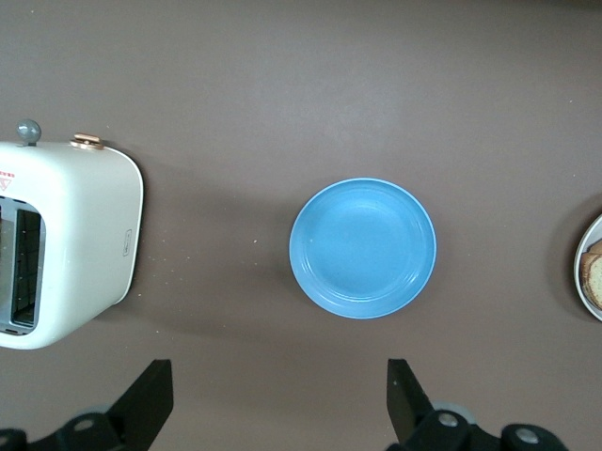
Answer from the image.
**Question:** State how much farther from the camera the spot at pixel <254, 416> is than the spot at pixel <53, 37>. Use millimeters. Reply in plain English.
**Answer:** By about 101 millimetres.

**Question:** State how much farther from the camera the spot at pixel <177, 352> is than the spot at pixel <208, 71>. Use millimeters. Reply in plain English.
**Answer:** By about 84 millimetres.

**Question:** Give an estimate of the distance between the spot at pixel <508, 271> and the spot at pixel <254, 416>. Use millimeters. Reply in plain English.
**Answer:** Around 449 millimetres.

